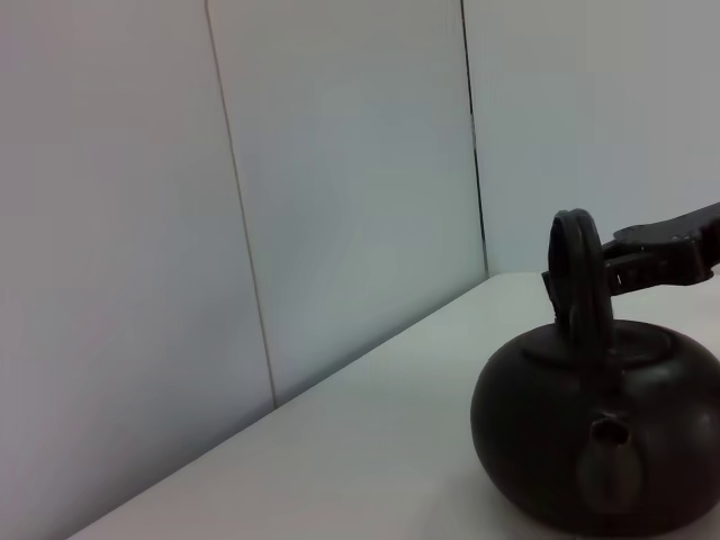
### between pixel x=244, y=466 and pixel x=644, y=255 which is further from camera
pixel x=244, y=466

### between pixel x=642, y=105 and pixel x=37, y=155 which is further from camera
pixel x=642, y=105

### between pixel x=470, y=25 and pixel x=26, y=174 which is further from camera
pixel x=470, y=25

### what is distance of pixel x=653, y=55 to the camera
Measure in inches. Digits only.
29

